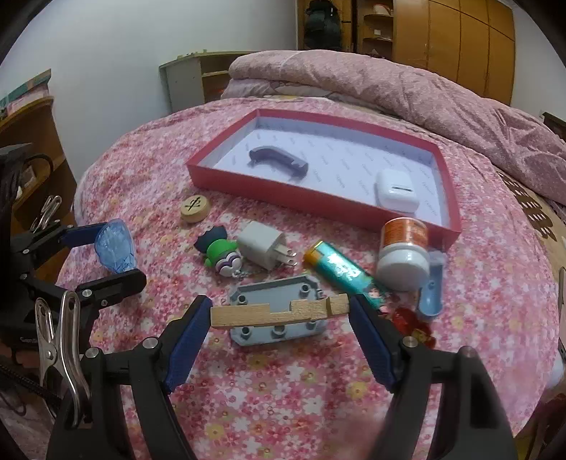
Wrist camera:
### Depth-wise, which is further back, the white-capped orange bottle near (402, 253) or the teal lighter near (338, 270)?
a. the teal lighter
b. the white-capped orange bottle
a

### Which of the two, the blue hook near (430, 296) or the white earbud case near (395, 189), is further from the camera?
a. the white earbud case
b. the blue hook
a

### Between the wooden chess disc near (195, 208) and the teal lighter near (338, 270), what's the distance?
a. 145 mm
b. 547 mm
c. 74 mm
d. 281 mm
a

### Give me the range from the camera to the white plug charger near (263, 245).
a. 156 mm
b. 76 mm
a

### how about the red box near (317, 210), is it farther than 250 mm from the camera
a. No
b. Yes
a

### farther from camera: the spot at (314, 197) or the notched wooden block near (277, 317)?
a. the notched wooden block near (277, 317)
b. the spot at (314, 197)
b

